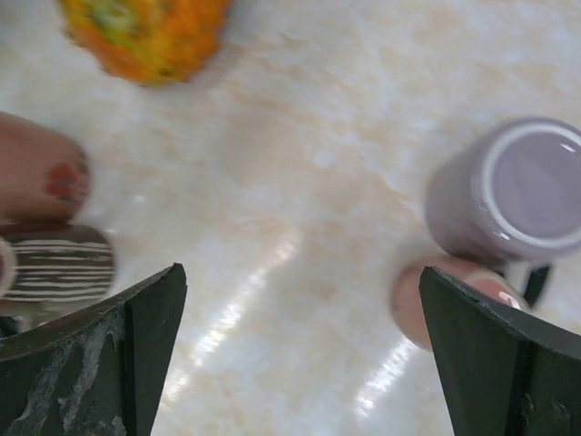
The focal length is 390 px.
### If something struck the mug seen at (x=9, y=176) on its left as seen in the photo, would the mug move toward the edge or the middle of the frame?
the middle

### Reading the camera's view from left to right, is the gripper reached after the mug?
yes

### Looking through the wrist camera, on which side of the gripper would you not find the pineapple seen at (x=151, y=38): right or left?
right

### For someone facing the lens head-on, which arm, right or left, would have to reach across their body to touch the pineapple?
left

